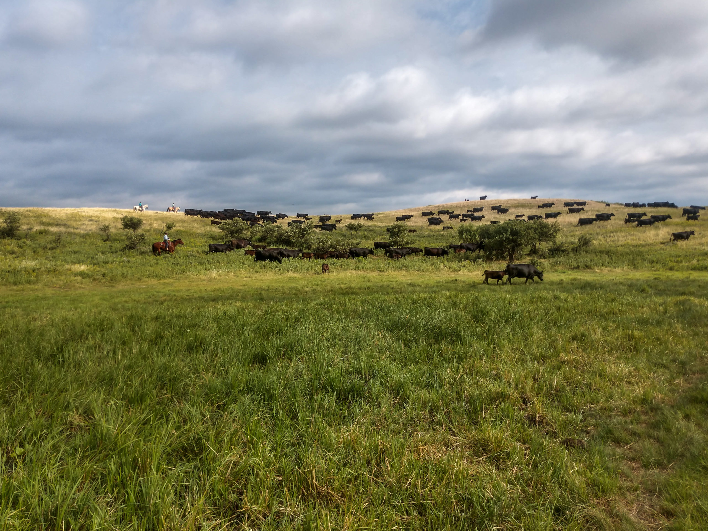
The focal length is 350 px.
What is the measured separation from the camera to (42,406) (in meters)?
4.20

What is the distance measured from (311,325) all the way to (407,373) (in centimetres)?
307

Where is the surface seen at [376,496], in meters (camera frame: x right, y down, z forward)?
(0.22, 2.21, 3.35)

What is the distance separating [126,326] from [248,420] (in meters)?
5.95

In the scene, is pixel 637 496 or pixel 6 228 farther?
pixel 6 228

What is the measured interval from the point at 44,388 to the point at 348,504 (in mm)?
4367

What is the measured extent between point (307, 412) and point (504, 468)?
2.42 metres

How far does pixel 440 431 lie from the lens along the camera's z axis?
4.54 metres

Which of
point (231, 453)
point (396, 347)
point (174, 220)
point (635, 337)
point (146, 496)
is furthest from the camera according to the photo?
point (174, 220)

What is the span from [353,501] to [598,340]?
7635mm

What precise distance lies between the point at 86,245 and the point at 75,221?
2427 centimetres

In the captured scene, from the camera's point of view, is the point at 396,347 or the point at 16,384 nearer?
the point at 16,384

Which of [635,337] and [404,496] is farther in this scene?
[635,337]

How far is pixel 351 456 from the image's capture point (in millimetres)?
3834

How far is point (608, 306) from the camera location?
11.7 metres

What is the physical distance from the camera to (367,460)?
3.87 metres

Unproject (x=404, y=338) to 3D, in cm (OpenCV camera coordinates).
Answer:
(114, 165, 798)

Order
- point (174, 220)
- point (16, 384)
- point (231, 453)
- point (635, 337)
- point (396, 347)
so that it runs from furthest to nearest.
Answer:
1. point (174, 220)
2. point (635, 337)
3. point (396, 347)
4. point (16, 384)
5. point (231, 453)

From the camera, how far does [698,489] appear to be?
375 cm

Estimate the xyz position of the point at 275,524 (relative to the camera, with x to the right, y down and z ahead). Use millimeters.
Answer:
(-669, 2218, 3002)

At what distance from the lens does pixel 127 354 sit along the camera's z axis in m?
6.02

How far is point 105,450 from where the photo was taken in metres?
3.48

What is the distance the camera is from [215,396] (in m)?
4.77
